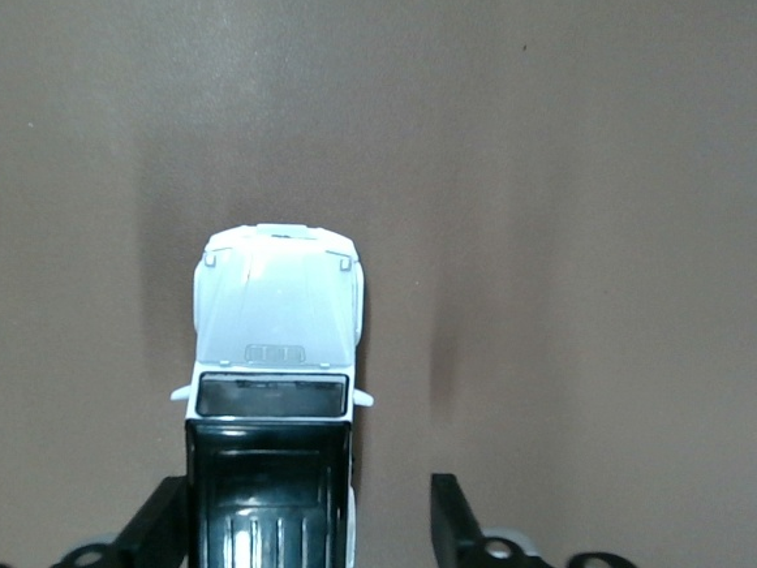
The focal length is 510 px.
Before grasping the white jeep toy located at (271,362), what lateral and vertical alignment move is needed?
A) 1.0 cm to the left, 4.7 cm up B) 1.0 cm to the left, 4.7 cm down
A
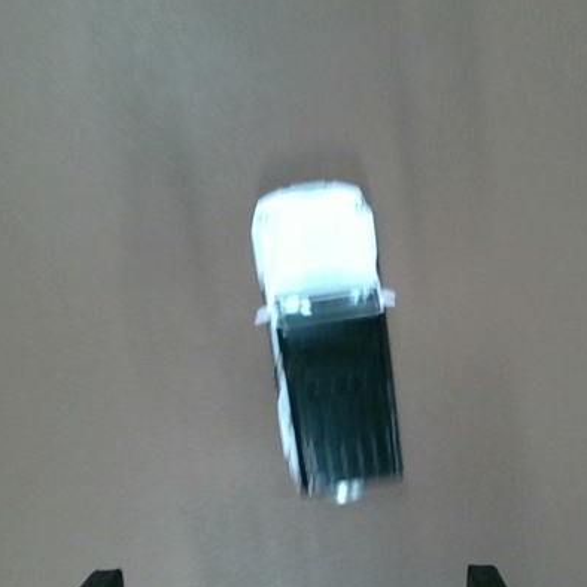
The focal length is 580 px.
Before grasping the jeep located at (330,347), what lateral and vertical alignment move is needed?
A) 0.8 cm to the right, 6.1 cm up B) 0.8 cm to the right, 6.1 cm down
A
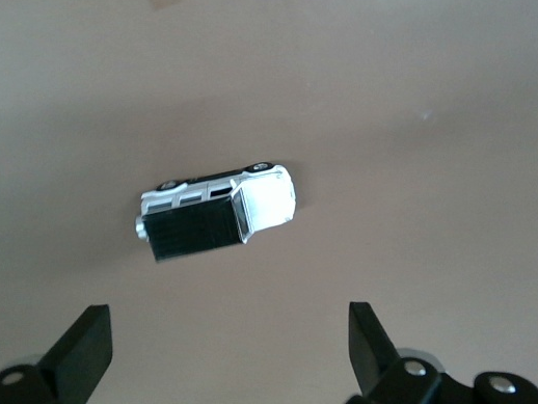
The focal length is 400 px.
Before grasping the jeep, what lateral and vertical alignment move is needed?
A) 2.2 cm to the right, 0.6 cm up B) 2.2 cm to the left, 0.6 cm up
B
